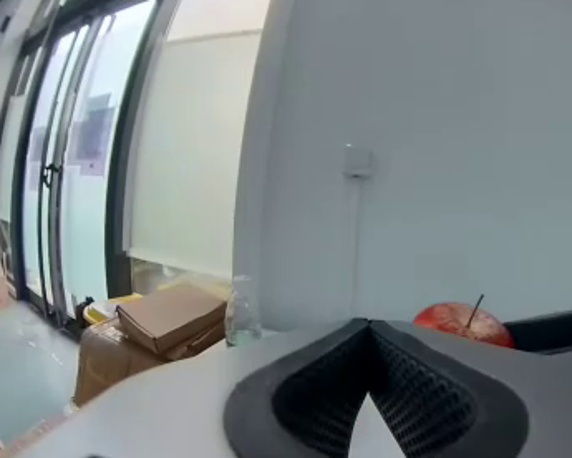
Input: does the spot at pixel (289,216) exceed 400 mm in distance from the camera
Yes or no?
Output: yes
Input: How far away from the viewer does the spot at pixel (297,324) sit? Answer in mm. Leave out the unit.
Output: 766
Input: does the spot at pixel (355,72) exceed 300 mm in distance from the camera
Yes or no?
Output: yes
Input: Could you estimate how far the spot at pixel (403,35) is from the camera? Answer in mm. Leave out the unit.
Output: 596
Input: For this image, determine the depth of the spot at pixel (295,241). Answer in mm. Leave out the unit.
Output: 750
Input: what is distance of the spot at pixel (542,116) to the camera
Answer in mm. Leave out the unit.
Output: 469
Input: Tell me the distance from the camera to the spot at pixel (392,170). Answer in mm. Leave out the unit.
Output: 649
